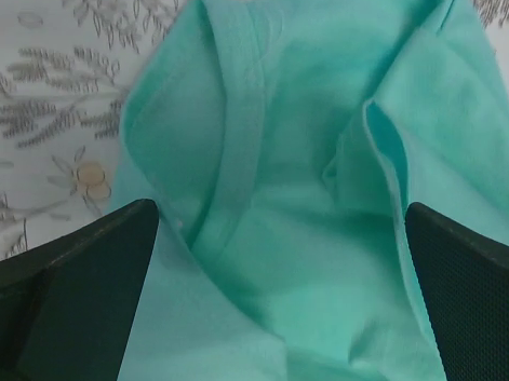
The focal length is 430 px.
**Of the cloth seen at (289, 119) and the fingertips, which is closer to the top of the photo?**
the cloth seen at (289, 119)

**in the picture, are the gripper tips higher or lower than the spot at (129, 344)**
higher

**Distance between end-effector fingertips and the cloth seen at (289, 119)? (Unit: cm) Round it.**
4

